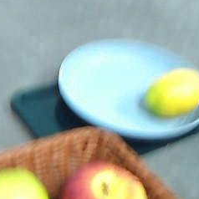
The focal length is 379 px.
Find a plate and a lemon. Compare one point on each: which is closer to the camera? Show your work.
Plate: at (104, 82), depth ≈ 55.6 cm
Lemon: at (175, 93), depth ≈ 46.7 cm
Depths: 46.7 < 55.6
Closer: lemon
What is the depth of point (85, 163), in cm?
38.7
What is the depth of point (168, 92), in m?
0.469
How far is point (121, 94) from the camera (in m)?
0.538
